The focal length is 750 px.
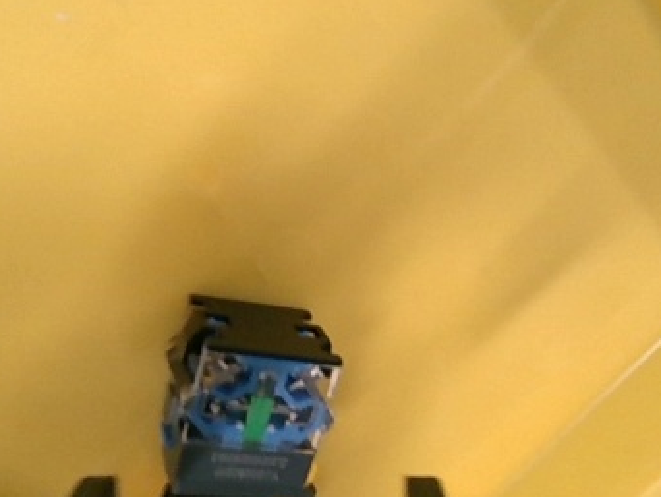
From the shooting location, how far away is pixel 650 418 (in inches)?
8.94

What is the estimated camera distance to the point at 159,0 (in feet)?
0.503

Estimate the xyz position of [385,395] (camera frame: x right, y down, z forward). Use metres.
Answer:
(0.015, 0.041, 0.210)

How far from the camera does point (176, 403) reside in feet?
0.545

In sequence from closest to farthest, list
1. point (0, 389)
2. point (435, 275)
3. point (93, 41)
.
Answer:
1. point (93, 41)
2. point (0, 389)
3. point (435, 275)

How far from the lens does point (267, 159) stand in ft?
0.570

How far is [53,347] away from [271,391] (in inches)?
2.17

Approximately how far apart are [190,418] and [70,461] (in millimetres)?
49

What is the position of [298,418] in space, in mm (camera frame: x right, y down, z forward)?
(-7, 38, 166)

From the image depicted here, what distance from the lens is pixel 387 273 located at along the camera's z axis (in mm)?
195

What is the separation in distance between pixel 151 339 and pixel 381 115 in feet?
0.255

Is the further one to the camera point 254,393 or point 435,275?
point 435,275

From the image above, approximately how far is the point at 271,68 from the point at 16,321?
0.271 ft

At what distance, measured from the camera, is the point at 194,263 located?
0.584ft

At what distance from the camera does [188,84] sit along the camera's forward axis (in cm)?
16.1

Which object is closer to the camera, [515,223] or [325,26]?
[325,26]

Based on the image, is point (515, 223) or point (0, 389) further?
point (515, 223)

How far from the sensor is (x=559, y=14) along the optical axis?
7.19 inches

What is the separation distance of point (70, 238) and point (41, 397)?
0.042m

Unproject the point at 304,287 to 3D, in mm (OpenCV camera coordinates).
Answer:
(-7, 10, 189)

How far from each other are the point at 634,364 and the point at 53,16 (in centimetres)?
19.1

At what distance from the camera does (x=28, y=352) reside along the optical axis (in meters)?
0.173

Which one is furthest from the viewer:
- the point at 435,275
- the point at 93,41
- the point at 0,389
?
the point at 435,275
